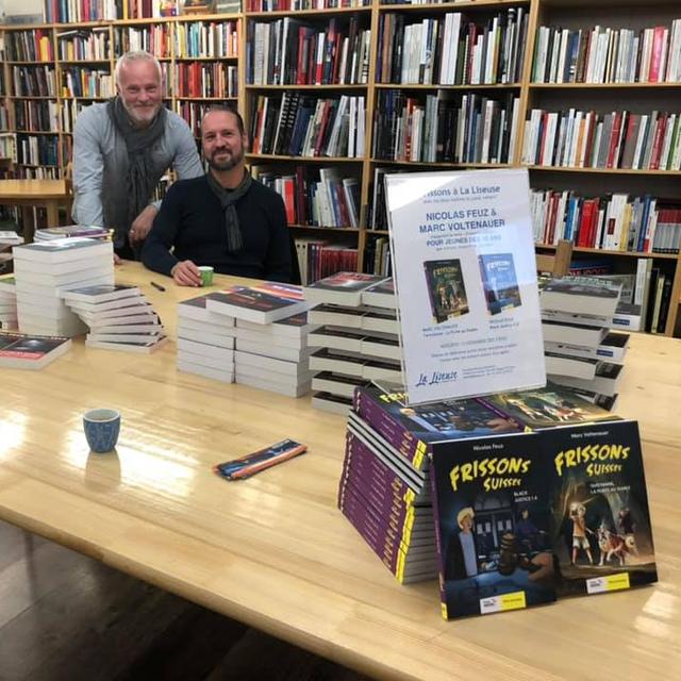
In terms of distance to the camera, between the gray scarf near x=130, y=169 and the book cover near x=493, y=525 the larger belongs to the gray scarf.
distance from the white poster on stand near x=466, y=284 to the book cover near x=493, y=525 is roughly 31 cm
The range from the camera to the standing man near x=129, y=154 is 354 cm.
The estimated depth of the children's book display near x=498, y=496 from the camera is 126 cm.
